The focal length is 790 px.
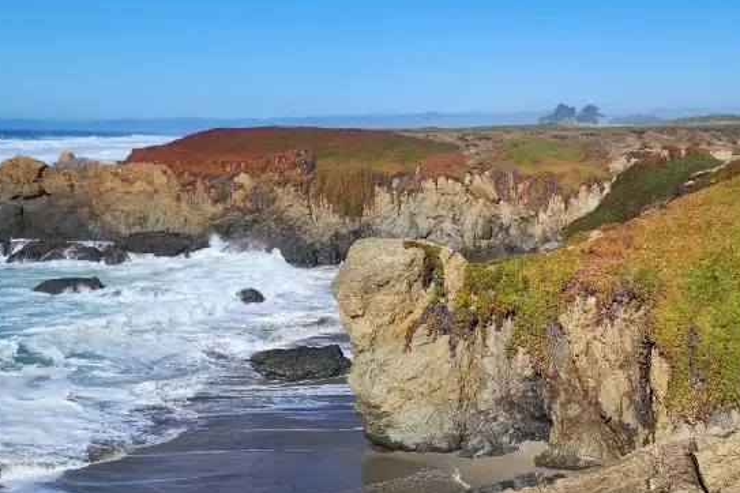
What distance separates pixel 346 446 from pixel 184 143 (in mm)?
42624

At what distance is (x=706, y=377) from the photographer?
1433 cm

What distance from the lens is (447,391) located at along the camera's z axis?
1802cm

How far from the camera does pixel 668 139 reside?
2839 inches

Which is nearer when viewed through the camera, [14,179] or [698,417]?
[698,417]

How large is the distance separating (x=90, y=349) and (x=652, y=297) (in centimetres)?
1869

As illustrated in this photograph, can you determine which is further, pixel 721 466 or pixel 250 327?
pixel 250 327

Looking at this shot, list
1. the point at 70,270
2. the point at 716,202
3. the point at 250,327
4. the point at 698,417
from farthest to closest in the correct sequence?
the point at 70,270 → the point at 250,327 → the point at 716,202 → the point at 698,417

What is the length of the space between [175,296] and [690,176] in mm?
21891

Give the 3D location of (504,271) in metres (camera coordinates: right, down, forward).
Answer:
(3.11, 0.58, 18.08)

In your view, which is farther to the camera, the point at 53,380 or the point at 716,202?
the point at 53,380

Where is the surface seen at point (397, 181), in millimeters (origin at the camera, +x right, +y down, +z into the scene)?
(1830, -4185, 52273)

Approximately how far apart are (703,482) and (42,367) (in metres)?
20.8

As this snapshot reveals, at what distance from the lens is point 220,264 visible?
44608mm

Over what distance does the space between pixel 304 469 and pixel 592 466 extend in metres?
6.26

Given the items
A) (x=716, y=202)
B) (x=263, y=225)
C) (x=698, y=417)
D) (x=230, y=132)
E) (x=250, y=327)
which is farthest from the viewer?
(x=230, y=132)

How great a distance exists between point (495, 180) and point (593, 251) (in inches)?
1365

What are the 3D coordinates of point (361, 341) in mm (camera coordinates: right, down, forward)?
(-181, 2214, 18466)

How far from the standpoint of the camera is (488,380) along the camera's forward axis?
58.6ft

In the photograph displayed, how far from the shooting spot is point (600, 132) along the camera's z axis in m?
79.2

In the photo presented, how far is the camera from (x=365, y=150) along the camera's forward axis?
2194 inches

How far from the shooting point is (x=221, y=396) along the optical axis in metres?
22.4

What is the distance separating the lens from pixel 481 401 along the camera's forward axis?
17.9 metres
